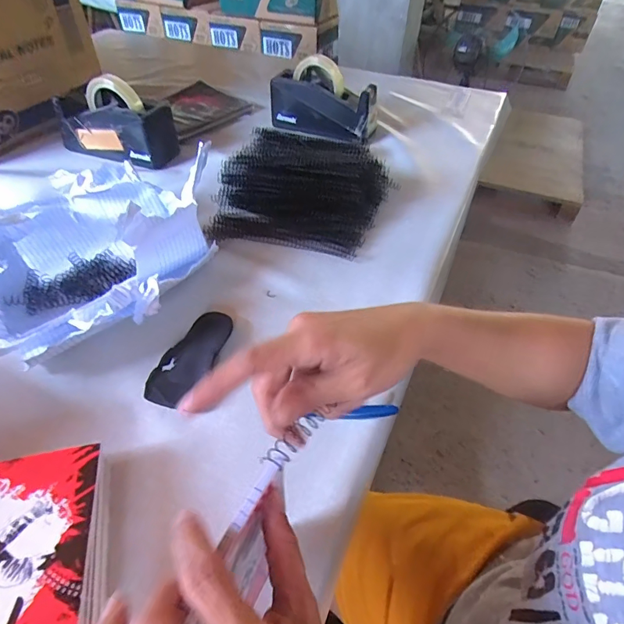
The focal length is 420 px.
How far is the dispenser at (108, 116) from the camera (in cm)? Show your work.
Edge pixels: (53, 105), (177, 132)
True size: about 22.0 cm
Size in the image = sqrt((177 - 53)^2 + (132 - 105)^2) = 127 px
Distance = focal length * true size / size in the image = 420 * 22.0 / 127 = 72.8 cm
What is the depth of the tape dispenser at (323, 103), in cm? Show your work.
Edge pixels: (270, 98), (377, 98)
True size: about 20.9 cm
Size in the image = 377 - 270 = 107 px
Distance = focal length * true size / size in the image = 420 * 20.9 / 107 = 82.0 cm
